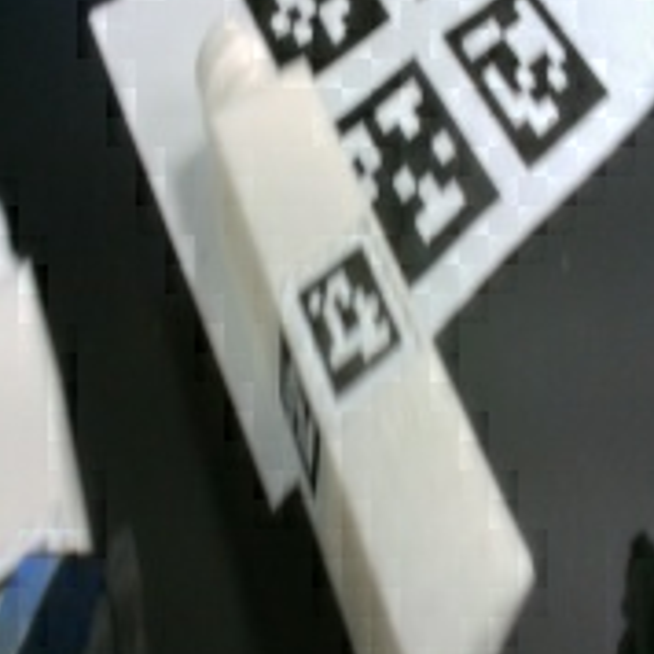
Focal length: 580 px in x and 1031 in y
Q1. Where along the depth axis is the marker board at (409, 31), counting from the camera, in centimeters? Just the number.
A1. 22.6

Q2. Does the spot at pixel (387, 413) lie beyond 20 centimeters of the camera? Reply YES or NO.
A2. NO.

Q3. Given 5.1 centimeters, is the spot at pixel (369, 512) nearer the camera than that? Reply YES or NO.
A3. NO.

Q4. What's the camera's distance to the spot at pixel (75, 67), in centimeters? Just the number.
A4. 20.7

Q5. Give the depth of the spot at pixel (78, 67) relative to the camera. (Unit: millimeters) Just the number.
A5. 207

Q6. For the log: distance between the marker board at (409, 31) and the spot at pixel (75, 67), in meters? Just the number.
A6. 0.124

